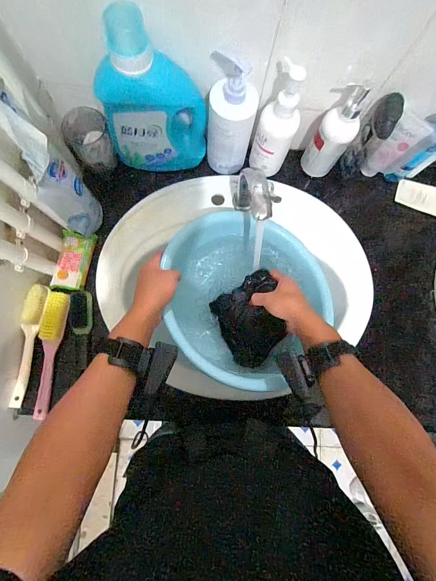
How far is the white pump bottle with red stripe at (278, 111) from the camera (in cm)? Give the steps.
Opposite edges: (298, 65), (262, 172)
Actual size across the view ≈ 20.7 cm
Apparent size = sqrt((298 - 262)^2 + (172 - 65)^2) = 113 px
Focal length ≈ 280 px
Depth = focal length * actual size / apparent size = 280 * 20.7 / 113 = 51.3 cm
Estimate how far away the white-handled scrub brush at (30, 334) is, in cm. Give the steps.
Opposite edges: (38, 284), (11, 409)
Actual size across the view ≈ 22.9 cm
Apparent size = sqrt((38 - 11)^2 + (409 - 284)^2) = 128 px
Depth = focal length * actual size / apparent size = 280 * 22.9 / 128 = 50.1 cm
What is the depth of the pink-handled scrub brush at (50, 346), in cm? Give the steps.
Opposite edges: (59, 291), (33, 419)
Actual size across the view ≈ 23.6 cm
Apparent size = sqrt((59 - 33)^2 + (419 - 291)^2) = 131 px
Depth = focal length * actual size / apparent size = 280 * 23.6 / 131 = 50.4 cm
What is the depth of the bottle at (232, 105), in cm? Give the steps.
Opposite edges: (233, 56), (227, 175)
Actual size across the view ≈ 21.6 cm
Apparent size = sqrt((233 - 227)^2 + (175 - 56)^2) = 119 px
Depth = focal length * actual size / apparent size = 280 * 21.6 / 119 = 50.8 cm
